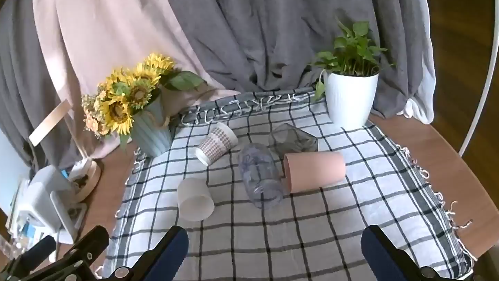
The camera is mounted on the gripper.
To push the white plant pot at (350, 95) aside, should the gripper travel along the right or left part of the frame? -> right
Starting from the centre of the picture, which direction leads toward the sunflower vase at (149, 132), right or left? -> left
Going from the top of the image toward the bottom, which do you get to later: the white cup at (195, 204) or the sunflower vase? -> the white cup
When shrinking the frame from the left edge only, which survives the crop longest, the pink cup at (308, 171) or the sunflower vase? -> the pink cup
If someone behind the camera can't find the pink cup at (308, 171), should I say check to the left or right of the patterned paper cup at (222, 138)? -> right
